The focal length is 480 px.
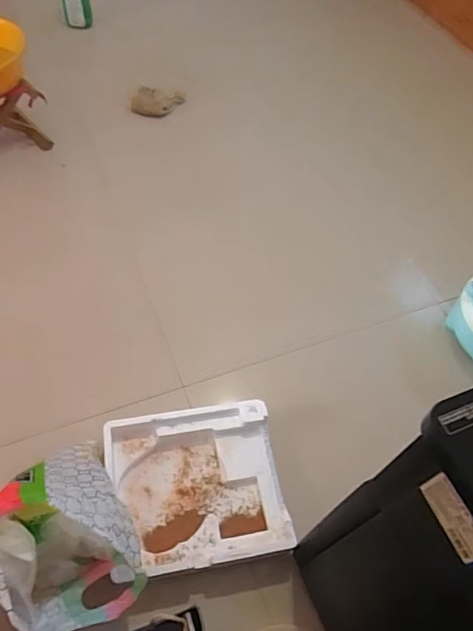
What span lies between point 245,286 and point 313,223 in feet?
1.910

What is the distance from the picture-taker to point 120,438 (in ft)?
3.550

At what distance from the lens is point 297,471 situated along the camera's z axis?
1.084 m

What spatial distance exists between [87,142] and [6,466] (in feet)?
3.762

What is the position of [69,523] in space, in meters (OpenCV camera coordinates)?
(-0.280, 0.347, 0.806)

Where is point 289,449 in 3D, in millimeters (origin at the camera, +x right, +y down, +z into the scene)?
(123, 310, 1119)

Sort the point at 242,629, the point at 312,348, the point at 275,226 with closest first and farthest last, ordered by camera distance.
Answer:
1. the point at 242,629
2. the point at 312,348
3. the point at 275,226

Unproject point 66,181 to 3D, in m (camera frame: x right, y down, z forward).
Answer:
(-0.636, -0.500, 1.795)

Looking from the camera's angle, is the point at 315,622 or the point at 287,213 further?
the point at 287,213

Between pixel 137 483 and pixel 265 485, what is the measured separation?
0.928ft

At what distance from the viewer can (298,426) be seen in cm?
115.6

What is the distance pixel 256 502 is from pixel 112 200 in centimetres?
128.1

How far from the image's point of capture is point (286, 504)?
41.12 inches

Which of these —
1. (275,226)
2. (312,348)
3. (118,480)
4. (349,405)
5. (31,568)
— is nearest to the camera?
(31,568)

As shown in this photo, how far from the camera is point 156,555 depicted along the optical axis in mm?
971

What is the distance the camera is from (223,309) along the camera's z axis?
1.922m

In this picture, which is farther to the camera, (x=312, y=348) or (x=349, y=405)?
(x=312, y=348)

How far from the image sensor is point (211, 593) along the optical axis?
979 mm

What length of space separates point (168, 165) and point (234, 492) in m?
1.209

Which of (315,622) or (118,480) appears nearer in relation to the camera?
(315,622)

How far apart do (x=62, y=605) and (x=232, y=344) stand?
1.226 m

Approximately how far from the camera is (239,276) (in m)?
1.925

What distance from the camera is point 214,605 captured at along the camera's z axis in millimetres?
958
